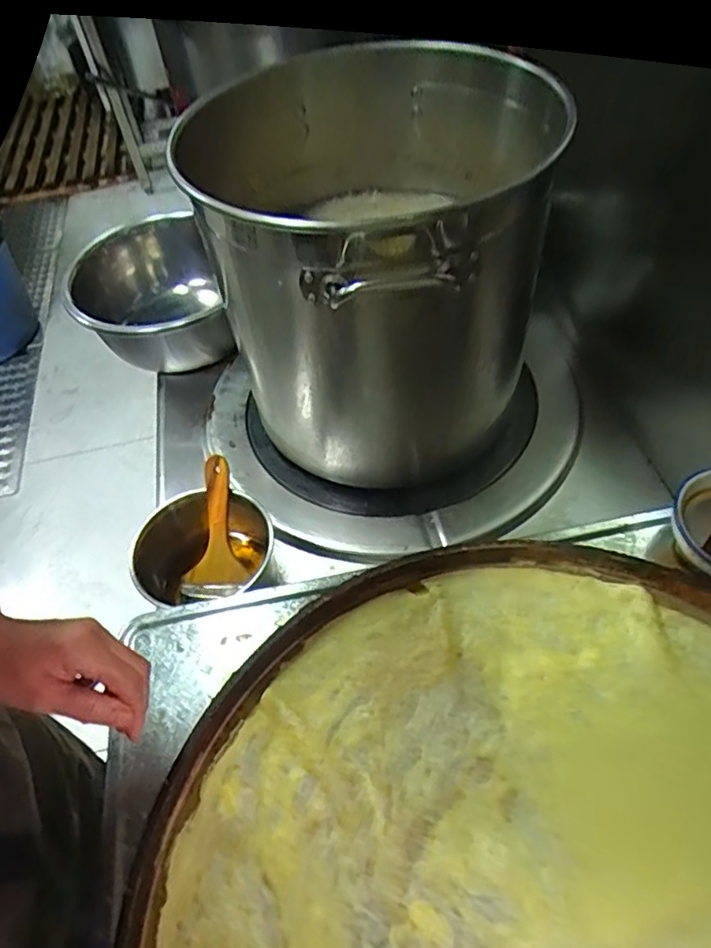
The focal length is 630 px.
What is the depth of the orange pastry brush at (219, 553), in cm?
72.2
